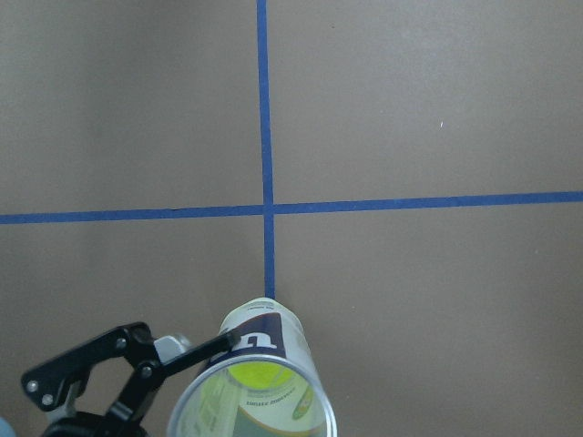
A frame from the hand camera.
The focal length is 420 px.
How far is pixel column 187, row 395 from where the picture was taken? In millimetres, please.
224 mm
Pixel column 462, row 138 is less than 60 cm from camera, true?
Yes
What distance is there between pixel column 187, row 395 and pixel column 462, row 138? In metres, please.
0.340 m
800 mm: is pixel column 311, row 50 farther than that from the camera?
No
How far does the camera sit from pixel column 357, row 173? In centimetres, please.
41.8 cm
